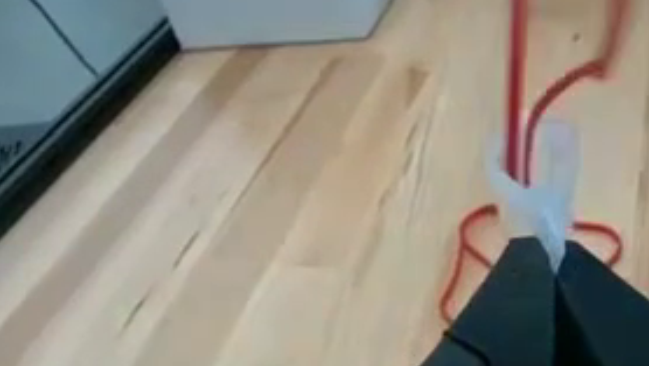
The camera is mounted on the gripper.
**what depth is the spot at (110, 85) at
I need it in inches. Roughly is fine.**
22

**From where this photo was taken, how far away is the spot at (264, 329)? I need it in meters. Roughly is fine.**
0.36

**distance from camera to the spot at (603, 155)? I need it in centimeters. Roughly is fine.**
37

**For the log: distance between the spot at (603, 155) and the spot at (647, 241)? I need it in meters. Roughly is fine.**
0.07

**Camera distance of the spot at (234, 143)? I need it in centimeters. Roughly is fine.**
49

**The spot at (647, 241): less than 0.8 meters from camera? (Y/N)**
Y.

